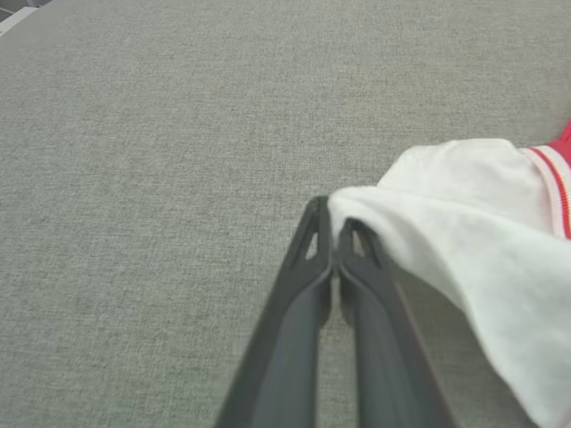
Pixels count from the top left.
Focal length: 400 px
How far does the camera sit from pixel (248,175)?

Close to 196 mm.

How far away does pixel (67,293) sit from the point where this was shot?

173 mm.

which one is more distant pixel (107,418) or pixel (94,232)

It's pixel (94,232).

Is pixel (421,96) further back in the scene than pixel (302,17)? True or false?

False

Camera-to-pixel (69,77) range?

267 mm, roughly.

Now find how far pixel (94,232) is from pixel (421,96).

Estimated: 182 mm.

